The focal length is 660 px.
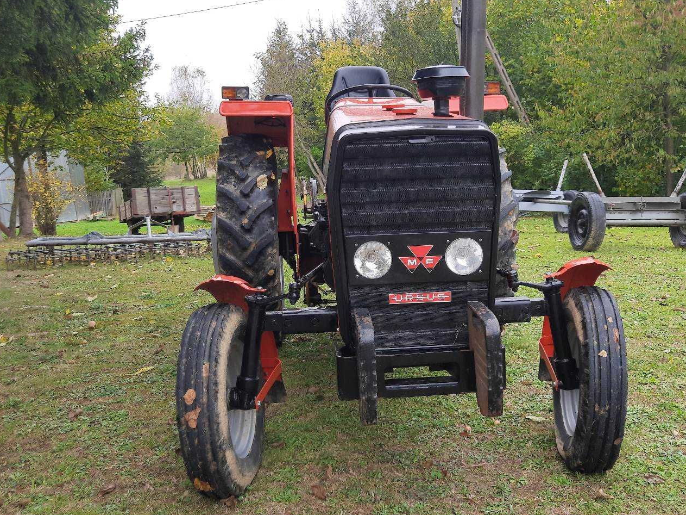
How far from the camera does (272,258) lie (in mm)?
3871

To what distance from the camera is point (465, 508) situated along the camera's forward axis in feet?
9.06

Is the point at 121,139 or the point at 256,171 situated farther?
the point at 121,139

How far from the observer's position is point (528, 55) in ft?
66.6

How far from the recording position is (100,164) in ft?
79.1

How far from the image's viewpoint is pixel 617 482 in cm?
287

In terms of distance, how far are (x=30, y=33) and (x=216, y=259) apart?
7.24m

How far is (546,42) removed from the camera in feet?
67.6

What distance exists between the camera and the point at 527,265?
8.21 metres

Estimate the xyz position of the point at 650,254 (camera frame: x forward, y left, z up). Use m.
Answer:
(8.91, -4.26, 0.04)

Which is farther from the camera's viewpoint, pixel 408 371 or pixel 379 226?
pixel 408 371

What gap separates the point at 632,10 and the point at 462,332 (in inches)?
559

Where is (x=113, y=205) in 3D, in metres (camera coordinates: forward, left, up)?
(38.26, 13.02, 2.93)

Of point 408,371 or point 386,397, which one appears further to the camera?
point 408,371

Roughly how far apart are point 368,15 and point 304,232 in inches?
1573

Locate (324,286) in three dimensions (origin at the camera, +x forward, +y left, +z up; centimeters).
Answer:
(723, 19, -33)

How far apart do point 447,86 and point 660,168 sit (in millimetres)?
14821

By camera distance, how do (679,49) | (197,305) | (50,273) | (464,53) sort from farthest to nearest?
(679,49)
(50,273)
(197,305)
(464,53)

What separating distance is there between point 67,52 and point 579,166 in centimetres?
1271

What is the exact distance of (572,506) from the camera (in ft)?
8.88

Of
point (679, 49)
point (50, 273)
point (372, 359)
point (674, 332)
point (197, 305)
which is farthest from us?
point (679, 49)

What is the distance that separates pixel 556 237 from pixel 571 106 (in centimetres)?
682

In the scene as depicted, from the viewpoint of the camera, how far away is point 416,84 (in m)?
3.37
